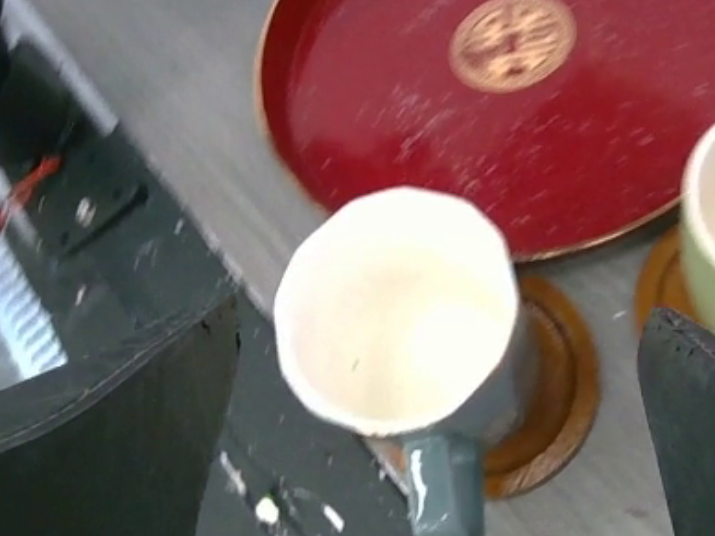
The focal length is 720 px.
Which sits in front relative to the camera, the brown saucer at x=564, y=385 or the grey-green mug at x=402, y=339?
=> The grey-green mug.
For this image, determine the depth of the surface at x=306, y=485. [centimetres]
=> 34.8 cm.
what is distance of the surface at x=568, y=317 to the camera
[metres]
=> 0.323 m.
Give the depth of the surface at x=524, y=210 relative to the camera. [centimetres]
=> 35.8 cm.
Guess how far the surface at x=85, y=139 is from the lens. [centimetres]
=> 48.4 cm.
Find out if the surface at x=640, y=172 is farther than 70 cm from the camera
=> No.
